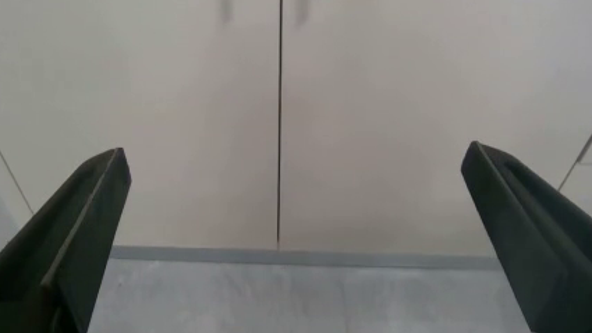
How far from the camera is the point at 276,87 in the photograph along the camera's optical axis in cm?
56.3

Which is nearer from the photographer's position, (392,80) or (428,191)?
(392,80)

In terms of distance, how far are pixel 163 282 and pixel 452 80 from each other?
62.0cm

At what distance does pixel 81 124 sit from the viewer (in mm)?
598

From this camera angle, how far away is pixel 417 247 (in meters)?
0.777

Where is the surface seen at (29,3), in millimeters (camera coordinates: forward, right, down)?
(484, -299, -183)

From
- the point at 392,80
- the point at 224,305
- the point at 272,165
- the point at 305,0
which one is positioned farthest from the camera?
the point at 224,305

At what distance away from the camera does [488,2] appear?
496mm

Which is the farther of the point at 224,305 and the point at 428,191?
the point at 224,305

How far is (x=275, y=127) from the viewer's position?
0.606 m

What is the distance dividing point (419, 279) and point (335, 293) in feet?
0.557

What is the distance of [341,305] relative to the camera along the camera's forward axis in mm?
834

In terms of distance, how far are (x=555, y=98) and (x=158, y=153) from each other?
20.69 inches

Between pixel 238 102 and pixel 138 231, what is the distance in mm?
323

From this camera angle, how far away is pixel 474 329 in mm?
813

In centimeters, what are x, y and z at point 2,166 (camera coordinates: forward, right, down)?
(64.7, -44.8, 0.0)

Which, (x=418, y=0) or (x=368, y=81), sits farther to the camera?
(x=368, y=81)

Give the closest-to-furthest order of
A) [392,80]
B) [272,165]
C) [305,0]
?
[305,0] → [392,80] → [272,165]

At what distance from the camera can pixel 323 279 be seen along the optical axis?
2.861 feet

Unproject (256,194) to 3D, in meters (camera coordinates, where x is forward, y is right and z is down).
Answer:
(0.693, -0.063, 0.044)

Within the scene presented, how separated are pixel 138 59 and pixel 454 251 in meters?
0.592

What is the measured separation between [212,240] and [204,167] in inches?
6.68

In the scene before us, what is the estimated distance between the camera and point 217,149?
0.631 m
